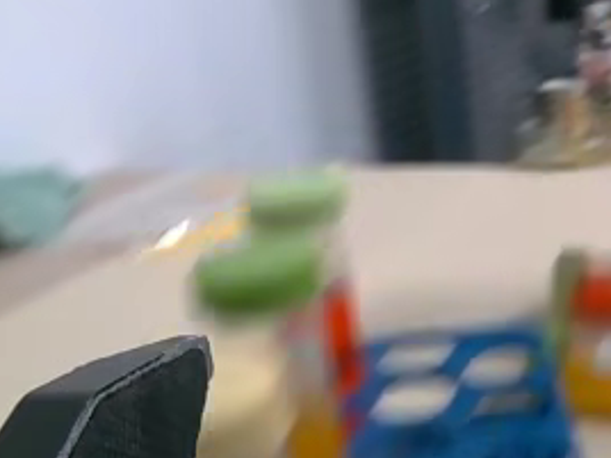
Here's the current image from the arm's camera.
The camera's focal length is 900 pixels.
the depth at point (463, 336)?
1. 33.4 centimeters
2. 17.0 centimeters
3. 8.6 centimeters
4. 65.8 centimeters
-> 1
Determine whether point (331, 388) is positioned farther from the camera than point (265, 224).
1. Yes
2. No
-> 2
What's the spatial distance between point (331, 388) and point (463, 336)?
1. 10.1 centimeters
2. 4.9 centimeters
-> 1
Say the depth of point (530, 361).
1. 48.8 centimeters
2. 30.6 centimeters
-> 2
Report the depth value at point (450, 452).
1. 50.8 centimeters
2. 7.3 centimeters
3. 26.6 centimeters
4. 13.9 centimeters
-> 3
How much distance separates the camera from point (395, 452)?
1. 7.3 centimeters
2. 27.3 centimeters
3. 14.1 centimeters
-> 2
